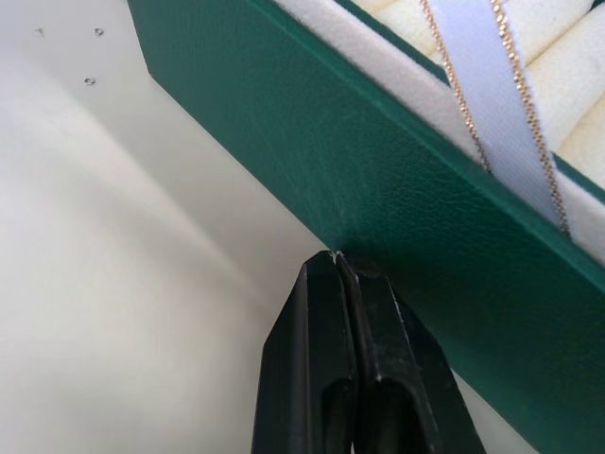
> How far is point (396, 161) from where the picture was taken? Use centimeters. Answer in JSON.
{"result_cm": 6.5}
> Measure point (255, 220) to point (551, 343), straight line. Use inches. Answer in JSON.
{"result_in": 3.0}
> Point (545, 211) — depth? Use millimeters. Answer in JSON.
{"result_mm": 56}
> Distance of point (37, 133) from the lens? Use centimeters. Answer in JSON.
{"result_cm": 11.4}
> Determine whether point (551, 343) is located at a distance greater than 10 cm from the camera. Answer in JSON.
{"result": false}
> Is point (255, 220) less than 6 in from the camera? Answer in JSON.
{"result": true}
